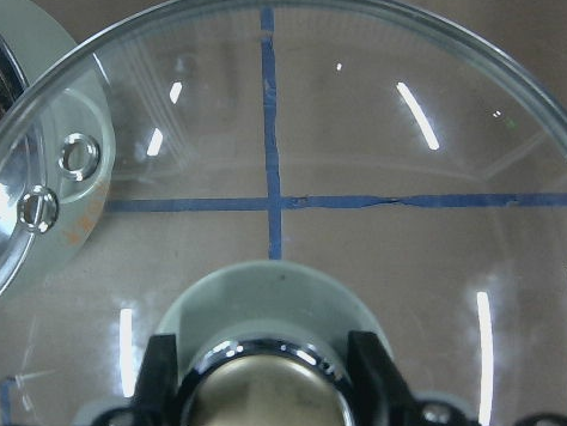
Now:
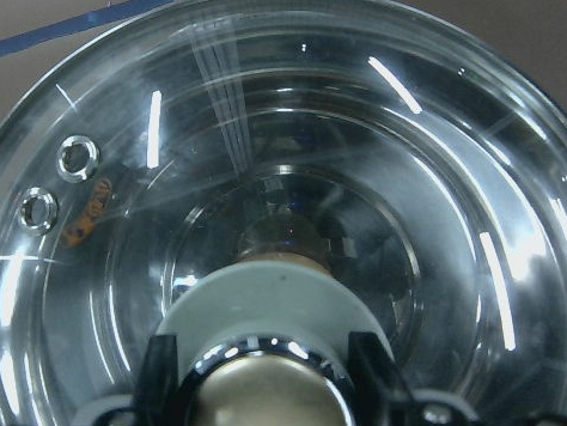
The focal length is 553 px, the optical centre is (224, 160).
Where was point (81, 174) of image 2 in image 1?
moved
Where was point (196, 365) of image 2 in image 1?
moved
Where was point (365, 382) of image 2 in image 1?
on the gripper
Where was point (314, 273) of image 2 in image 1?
moved
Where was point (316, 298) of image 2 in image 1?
moved
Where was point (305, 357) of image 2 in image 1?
moved
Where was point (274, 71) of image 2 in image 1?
out of view
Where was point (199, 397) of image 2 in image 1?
moved
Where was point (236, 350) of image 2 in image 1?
moved
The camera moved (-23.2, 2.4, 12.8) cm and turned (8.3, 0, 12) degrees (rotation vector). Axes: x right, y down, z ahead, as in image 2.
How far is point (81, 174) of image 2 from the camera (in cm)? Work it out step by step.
In image 1: it moved, so can't triangulate
Estimated depth: about 21.7 cm
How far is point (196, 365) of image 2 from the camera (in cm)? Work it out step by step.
In image 1: it moved, so can't triangulate
Estimated depth: about 14.1 cm
